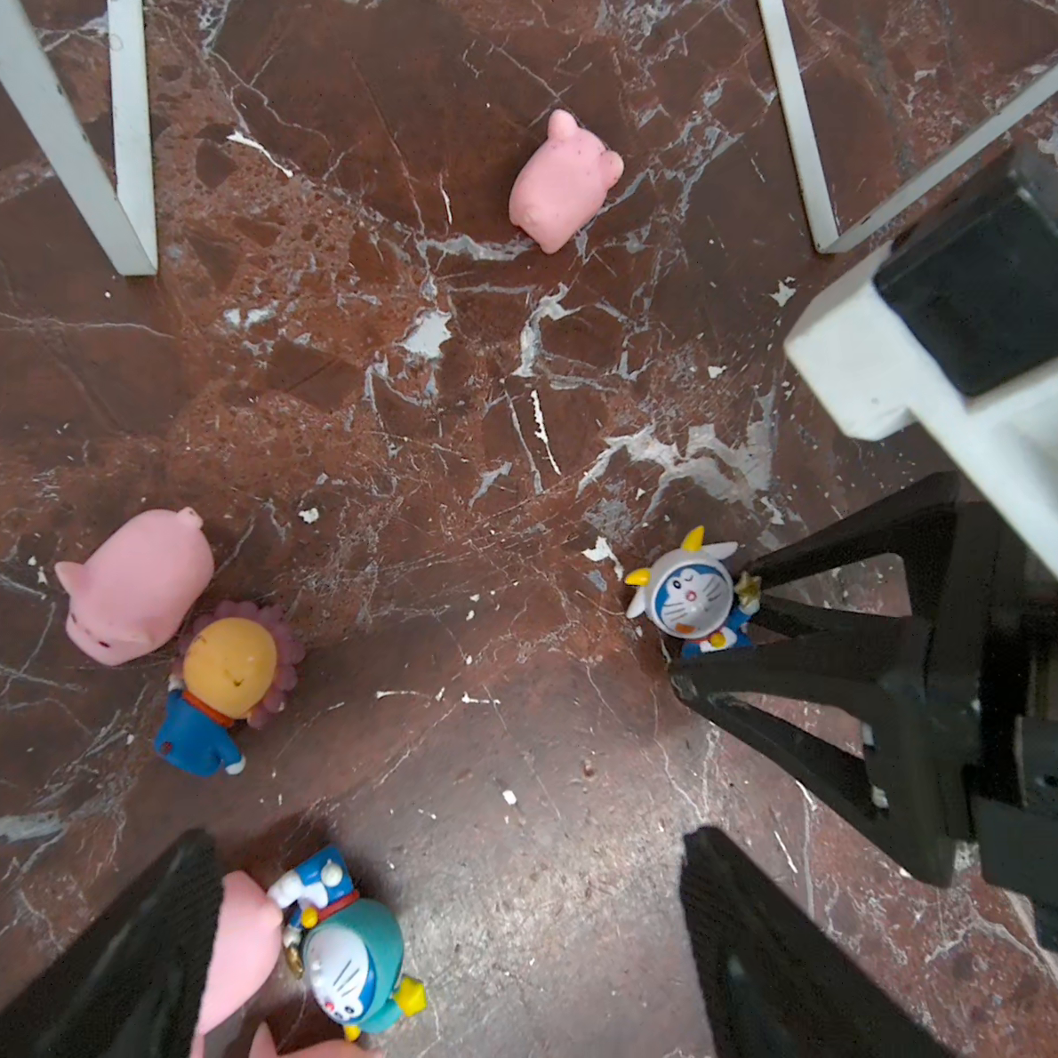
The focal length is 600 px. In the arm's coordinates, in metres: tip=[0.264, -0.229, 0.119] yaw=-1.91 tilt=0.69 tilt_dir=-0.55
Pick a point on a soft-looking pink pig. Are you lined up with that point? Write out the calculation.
Soft-looking pink pig: at (237, 943)
Where the gripper would land if lowered vertically: (388, 756)
Offset right in the image ≈ -0.043 m
Offset up in the image ≈ -0.042 m
Image right, in the arm's axes = (cos(yaw), sin(yaw)) = (cos(-1.91), sin(-1.91)) = (-0.333, -0.943)
Image up, in the arm's axes = (-sin(yaw), cos(yaw)) = (0.943, -0.333)
Move = offset right * image right + offset up * image up = -0.043 * (-0.333, -0.943) + (-0.042) * (0.943, -0.333) = (-0.025, 0.055) m
New position = tip + move = (0.264, -0.229) + (-0.025, 0.055) = (0.239, -0.174) m
Length of the move = sqrt((-0.025)^2 + 0.055^2) = 0.060 m
Lined up (within 0.02 m)? 0.060 >= 0.02, so no
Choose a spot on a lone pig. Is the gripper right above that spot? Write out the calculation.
Lone pig: at (562, 180)
Where the gripper would land if lowered vertically: (388, 756)
Offset right in the image ≈ 0.059 m
Offset up in the image ≈ 0.190 m
Image right, in the arm's axes = (cos(yaw), sin(yaw)) = (cos(-1.91), sin(-1.91)) = (-0.333, -0.943)
Image up, in the arm's axes = (-sin(yaw), cos(yaw)) = (0.943, -0.333)
Move = offset right * image right + offset up * image up = 0.059 * (-0.333, -0.943) + 0.190 * (0.943, -0.333) = (0.160, -0.119) m
New position = tip + move = (0.264, -0.229) + (0.160, -0.119) = (0.424, -0.348) m
Length of the move = sqrt(0.160^2 + (-0.119)^2) = 0.199 m
Lined up (within 0.02 m)? 0.199 >= 0.02, so no
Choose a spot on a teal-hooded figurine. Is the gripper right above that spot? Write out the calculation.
Teal-hooded figurine: at (353, 961)
Where the gripper would land if lowered vertically: (388, 756)
Offset right in the image ≈ -0.010 m
Offset up in the image ≈ -0.046 m
Image right, in the arm's axes = (cos(yaw), sin(yaw)) = (cos(-1.91), sin(-1.91)) = (-0.333, -0.943)
Image up, in the arm's axes = (-sin(yaw), cos(yaw)) = (0.943, -0.333)
Move = offset right * image right + offset up * image up = -0.010 * (-0.333, -0.943) + (-0.046) * (0.943, -0.333) = (-0.040, 0.025) m
New position = tip + move = (0.264, -0.229) + (-0.040, 0.025) = (0.224, -0.204) m
Length of the move = sqrt((-0.040)^2 + 0.025^2) = 0.047 m
Lined up (within 0.02 m)? 0.047 >= 0.02, so no
